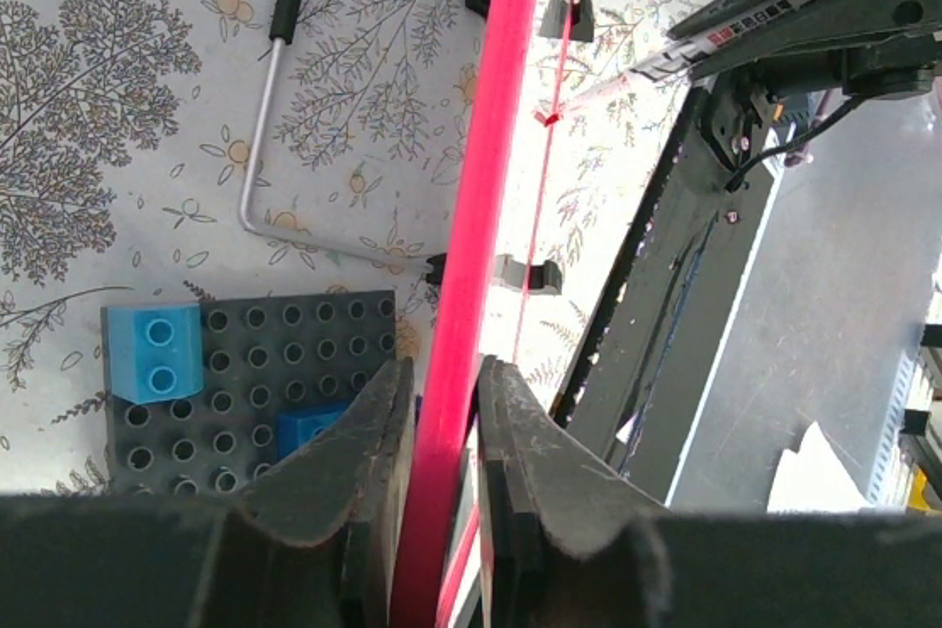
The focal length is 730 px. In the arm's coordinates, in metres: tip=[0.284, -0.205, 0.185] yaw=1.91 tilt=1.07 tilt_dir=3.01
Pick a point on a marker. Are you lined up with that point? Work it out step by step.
Marker: pixel (681, 55)
Where the gripper would land, going straight down: (200, 346)
Offset right in the picture ≈ 0.138 m
Offset up in the picture ≈ 0.107 m
Picture right, in the arm's axes = (cos(yaw), sin(yaw)) = (cos(1.91), sin(1.91)) = (-0.333, 0.943)
Picture up, in the arm's axes = (-sin(yaw), cos(yaw)) = (-0.943, -0.333)
Move = offset right · picture right + offset up · picture up = 0.138 · (-0.333, 0.943) + 0.107 · (-0.943, -0.333) = (-0.147, 0.095) m
Goal = tip + move = (0.284, -0.205) + (-0.147, 0.095) = (0.137, -0.110) m
Distance to move = √((-0.147)² + 0.095²) = 0.175 m
Lined up (within 0.02 m)? 0.175 ≥ 0.02, so no
